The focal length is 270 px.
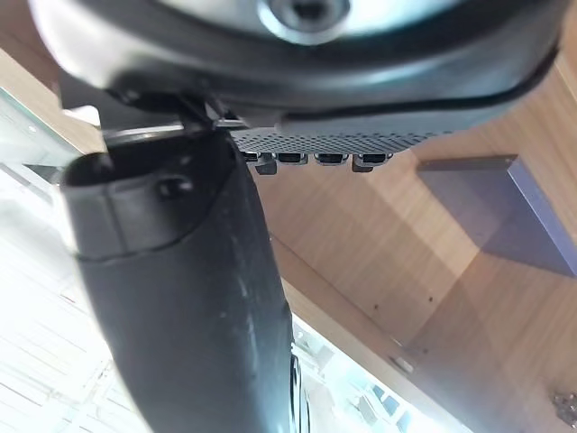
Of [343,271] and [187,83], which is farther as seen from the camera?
[343,271]

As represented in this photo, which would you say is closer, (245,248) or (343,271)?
(245,248)

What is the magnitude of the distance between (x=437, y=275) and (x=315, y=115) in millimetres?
668

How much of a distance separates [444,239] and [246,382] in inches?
25.93

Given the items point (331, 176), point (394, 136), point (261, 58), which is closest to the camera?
point (261, 58)

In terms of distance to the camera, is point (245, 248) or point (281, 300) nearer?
point (245, 248)

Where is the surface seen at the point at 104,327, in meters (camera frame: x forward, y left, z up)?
(0.050, 0.035, -0.019)

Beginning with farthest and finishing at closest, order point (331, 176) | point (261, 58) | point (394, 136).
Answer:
point (331, 176) → point (394, 136) → point (261, 58)

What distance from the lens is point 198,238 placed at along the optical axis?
0.162ft

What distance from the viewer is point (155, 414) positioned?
56 mm

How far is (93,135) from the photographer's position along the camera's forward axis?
0.432ft

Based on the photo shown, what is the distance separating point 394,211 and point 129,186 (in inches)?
22.70

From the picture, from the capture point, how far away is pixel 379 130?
0.06m

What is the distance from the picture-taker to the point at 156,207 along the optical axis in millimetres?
45

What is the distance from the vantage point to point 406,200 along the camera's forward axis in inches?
22.63

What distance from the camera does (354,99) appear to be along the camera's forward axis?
4.9cm

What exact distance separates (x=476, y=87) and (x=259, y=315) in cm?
6.5

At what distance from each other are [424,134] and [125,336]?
8.0 cm

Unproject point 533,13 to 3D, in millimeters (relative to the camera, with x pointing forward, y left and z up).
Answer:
(40, -36, 32)

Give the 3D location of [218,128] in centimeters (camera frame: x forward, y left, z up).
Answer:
(5.8, 1.6, 2.0)

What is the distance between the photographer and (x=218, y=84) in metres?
0.05

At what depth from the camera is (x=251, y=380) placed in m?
0.06
